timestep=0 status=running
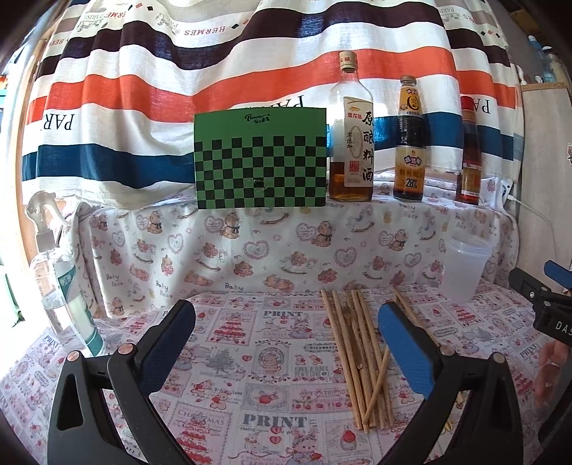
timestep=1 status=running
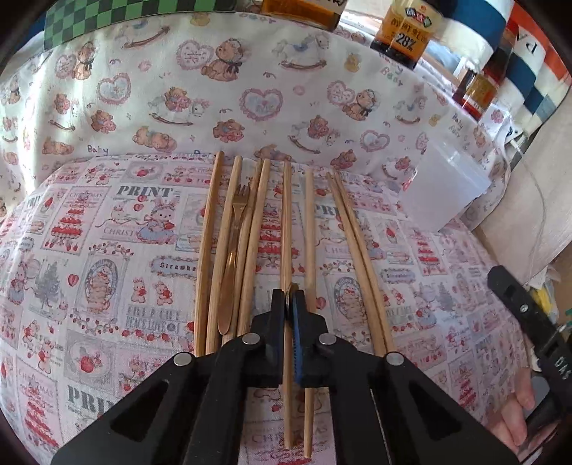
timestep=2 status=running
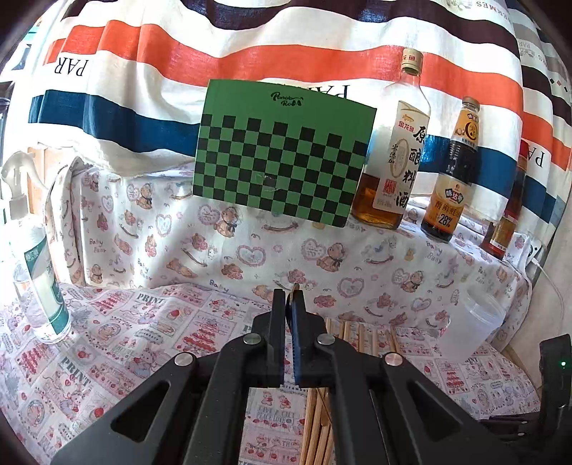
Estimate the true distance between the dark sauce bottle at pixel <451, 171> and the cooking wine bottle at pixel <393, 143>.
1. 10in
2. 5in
2
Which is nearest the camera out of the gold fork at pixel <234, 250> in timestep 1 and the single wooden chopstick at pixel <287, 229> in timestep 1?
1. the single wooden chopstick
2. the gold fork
2
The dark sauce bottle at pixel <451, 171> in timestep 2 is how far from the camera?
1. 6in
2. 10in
2
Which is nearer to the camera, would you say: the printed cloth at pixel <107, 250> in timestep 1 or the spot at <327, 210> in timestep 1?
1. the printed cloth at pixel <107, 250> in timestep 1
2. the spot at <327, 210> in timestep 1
1
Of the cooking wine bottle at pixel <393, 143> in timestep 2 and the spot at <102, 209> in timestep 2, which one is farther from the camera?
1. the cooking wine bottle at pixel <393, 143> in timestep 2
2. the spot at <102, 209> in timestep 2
2
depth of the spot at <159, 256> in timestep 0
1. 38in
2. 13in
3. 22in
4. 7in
2
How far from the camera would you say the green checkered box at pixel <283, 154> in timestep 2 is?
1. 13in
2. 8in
2
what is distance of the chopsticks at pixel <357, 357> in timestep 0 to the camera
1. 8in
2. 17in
1
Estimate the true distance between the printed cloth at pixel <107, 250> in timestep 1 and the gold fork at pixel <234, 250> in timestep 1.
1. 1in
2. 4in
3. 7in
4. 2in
2
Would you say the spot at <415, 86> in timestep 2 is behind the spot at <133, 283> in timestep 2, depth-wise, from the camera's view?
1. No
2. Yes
1
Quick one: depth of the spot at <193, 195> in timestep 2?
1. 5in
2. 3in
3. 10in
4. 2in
3
